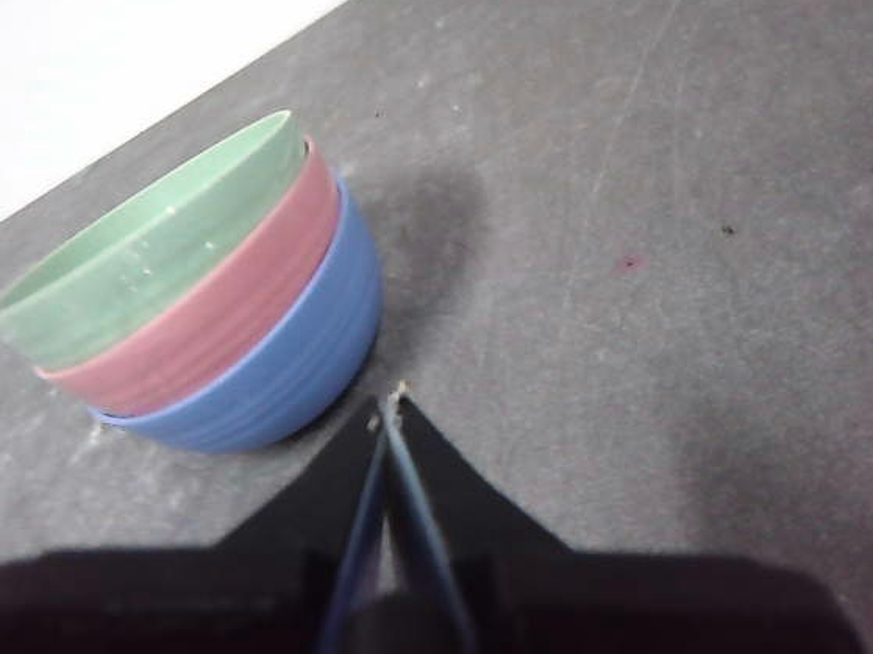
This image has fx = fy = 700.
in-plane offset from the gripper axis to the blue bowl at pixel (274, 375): 4.2 cm to the left, 5.7 cm down.
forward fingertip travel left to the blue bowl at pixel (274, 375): 11.6 cm.
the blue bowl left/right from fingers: 4.2 cm to the left.
